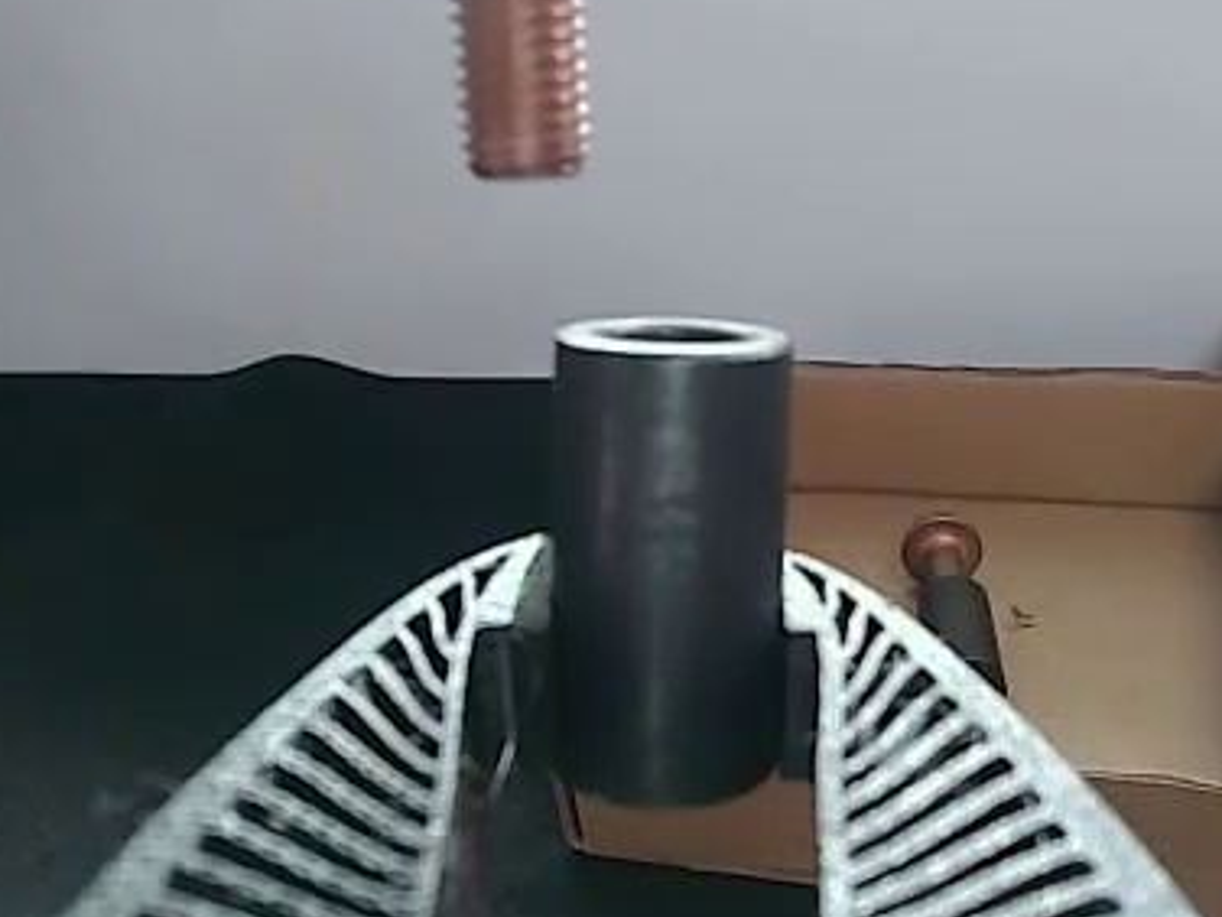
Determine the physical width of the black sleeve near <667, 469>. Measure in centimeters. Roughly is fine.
approximately 2 cm
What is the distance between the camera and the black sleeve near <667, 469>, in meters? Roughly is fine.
approximately 0.11 m
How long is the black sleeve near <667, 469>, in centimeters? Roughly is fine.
approximately 4 cm
